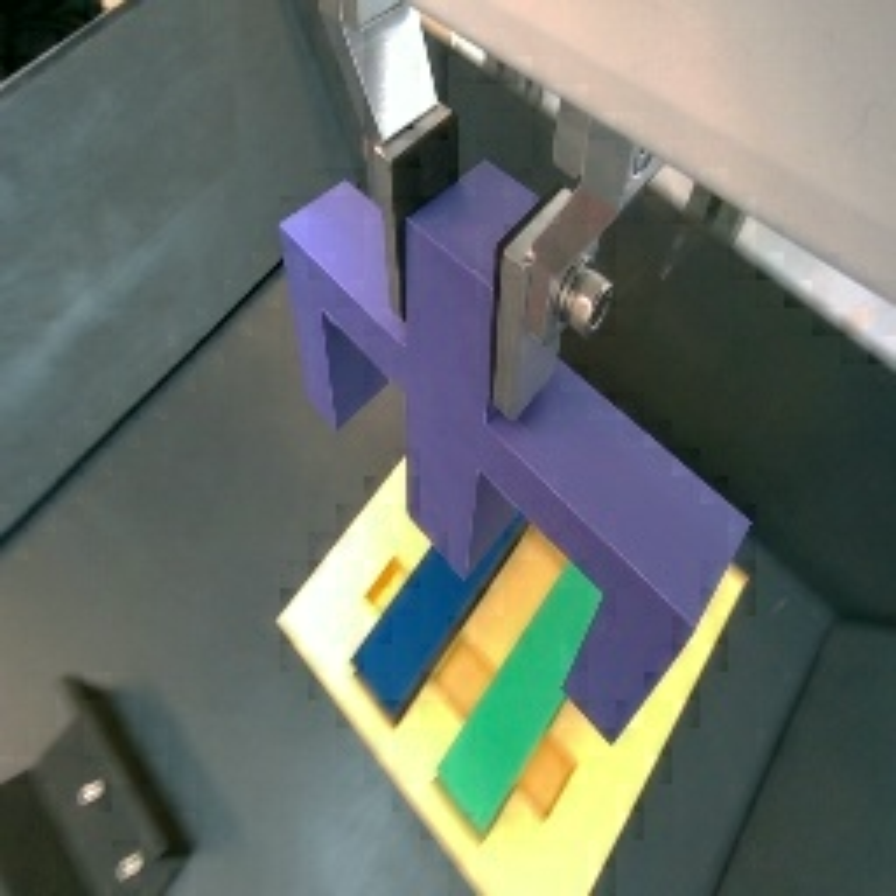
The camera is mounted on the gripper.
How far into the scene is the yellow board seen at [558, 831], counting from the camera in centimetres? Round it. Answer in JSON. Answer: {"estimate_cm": 33}
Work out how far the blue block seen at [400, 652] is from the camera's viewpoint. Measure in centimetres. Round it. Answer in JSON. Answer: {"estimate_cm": 34}
